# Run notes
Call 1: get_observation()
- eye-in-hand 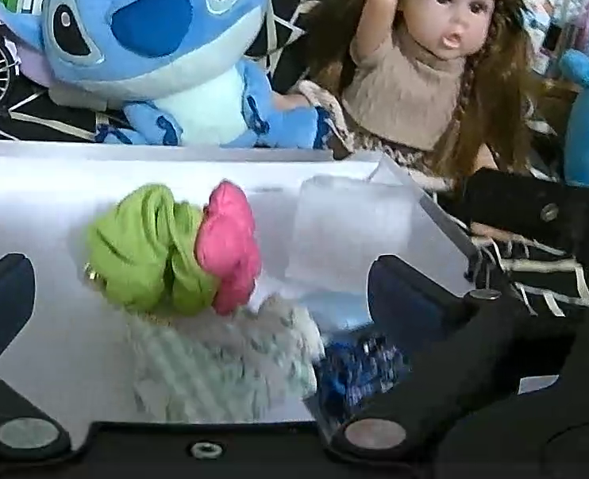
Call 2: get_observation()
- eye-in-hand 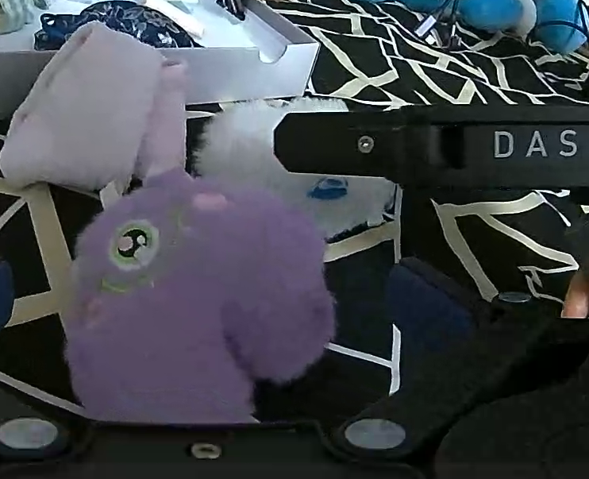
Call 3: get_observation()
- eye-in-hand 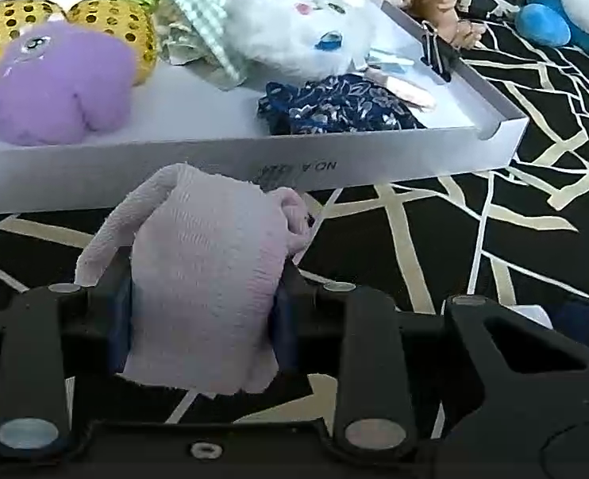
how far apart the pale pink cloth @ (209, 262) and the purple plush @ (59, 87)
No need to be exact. 184 millimeters
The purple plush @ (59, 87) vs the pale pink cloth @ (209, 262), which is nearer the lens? the pale pink cloth
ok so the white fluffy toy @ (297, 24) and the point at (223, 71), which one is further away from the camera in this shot the point at (223, 71)
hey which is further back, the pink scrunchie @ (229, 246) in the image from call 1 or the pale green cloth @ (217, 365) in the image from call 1 the pink scrunchie
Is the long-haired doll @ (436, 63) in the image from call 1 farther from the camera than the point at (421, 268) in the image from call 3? yes
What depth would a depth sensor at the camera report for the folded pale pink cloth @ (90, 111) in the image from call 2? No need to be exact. 195 millimeters
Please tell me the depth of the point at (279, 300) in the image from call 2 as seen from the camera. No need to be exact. 153 millimeters
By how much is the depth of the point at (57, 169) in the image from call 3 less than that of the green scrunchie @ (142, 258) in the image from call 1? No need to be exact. 35 millimeters
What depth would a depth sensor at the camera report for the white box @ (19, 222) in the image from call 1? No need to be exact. 301 millimeters
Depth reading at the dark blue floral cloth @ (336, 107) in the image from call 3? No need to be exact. 294 millimeters
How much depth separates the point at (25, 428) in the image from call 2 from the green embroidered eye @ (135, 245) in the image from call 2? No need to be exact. 96 millimeters
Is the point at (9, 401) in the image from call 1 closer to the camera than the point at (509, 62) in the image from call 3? yes
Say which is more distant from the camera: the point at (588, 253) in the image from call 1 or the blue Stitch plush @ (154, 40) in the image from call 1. the blue Stitch plush @ (154, 40) in the image from call 1
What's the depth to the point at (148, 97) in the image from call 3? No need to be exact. 315 millimeters
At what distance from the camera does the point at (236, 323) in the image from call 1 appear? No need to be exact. 235 millimeters
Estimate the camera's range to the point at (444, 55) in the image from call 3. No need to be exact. 381 millimeters
